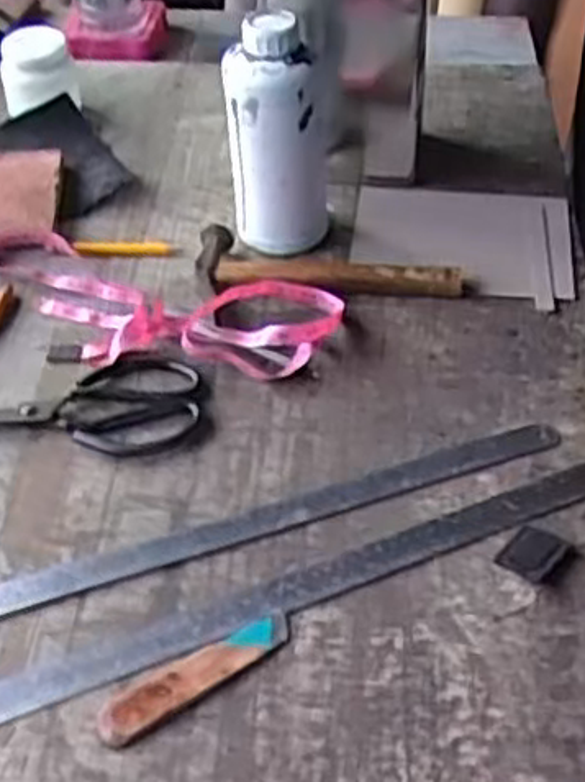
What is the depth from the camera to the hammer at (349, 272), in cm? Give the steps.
Edge pixels: (196, 263), (461, 272)
Actual span parallel to the image plane ≈ 24.0 cm
Span in pixels = sqrt((461 - 196)^2 + (272 - 263)^2) = 265 px
Focal length ≈ 1070 px
Distance from the camera = focal length * actual span / span in pixels = 1070 * 24.0 / 265 = 96.9 cm
